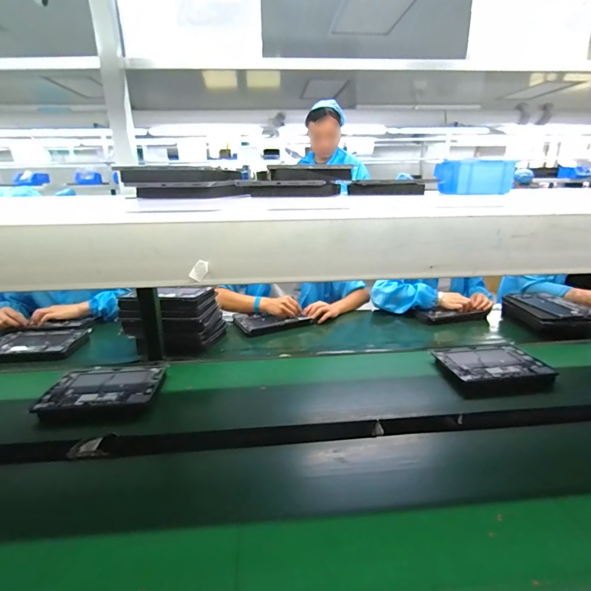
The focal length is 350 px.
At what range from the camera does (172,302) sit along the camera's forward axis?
39.59 inches

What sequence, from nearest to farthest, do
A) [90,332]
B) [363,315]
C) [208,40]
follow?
[208,40] → [90,332] → [363,315]

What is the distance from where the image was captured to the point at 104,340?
1179mm

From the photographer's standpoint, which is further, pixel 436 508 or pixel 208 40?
pixel 208 40

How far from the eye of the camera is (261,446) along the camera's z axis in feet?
2.34

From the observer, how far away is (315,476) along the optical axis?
65.0cm

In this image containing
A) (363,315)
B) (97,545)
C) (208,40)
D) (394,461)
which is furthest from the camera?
(363,315)

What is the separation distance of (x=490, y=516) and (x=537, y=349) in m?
0.72

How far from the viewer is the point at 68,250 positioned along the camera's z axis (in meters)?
0.25

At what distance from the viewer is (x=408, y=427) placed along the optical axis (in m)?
0.72

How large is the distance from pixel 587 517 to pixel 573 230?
0.52m

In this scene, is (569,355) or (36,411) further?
(569,355)

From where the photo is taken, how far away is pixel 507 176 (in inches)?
26.61

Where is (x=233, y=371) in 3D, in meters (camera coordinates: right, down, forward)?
(-0.175, 0.215, 0.977)

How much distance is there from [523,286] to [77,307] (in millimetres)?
1803

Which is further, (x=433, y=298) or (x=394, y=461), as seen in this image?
(x=433, y=298)

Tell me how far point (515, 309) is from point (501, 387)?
1.518 feet

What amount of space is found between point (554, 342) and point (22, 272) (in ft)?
4.35

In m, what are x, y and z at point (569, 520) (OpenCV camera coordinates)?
(0.413, 0.340, 0.523)

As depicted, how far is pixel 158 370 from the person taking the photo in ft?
3.00

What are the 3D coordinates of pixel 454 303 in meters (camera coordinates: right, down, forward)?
(0.573, 0.027, 1.253)

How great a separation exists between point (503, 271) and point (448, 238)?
5.8 centimetres

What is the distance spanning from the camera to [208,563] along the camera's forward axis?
0.47m
